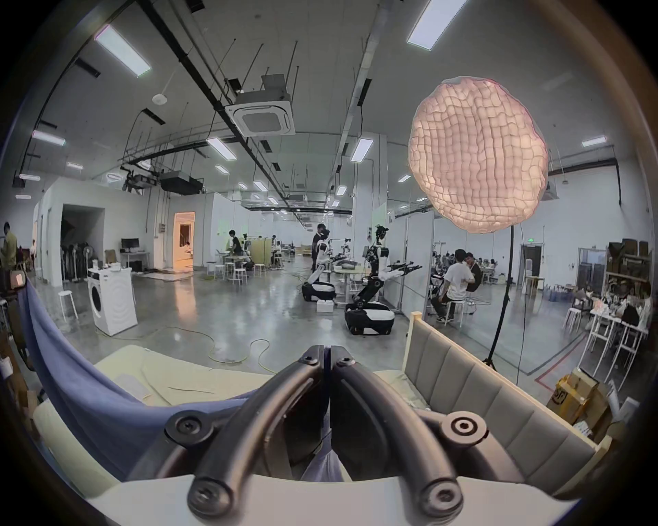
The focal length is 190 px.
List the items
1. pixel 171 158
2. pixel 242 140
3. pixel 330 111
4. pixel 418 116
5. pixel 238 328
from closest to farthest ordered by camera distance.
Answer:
pixel 418 116 < pixel 238 328 < pixel 242 140 < pixel 330 111 < pixel 171 158

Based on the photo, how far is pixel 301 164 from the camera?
24.280 feet

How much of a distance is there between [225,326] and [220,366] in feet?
3.459

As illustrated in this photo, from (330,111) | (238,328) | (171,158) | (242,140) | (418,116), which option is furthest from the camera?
(171,158)

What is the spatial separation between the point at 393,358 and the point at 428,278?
1211 millimetres

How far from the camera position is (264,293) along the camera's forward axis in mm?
4452

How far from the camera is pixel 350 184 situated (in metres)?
6.714

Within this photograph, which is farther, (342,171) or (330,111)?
(342,171)

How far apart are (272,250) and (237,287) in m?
2.382

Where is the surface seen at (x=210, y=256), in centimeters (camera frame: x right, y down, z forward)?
(-419.9, -23.3, 605.6)

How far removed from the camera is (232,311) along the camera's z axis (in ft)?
10.257

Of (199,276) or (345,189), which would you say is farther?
(345,189)

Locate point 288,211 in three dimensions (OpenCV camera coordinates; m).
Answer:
(-1.583, -2.007, 7.209)

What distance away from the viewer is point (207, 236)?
6139mm

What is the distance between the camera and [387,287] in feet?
13.755

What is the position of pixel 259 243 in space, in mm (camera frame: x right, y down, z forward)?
(-2514, -718, 6688)

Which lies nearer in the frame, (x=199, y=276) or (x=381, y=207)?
(x=381, y=207)

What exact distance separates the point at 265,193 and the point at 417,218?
6.072 m

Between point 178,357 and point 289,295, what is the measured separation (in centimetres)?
301.2

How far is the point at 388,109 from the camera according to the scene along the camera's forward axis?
4134 millimetres

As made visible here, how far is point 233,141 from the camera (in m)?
3.750

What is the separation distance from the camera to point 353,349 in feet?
7.129

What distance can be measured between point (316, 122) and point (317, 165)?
2.292m
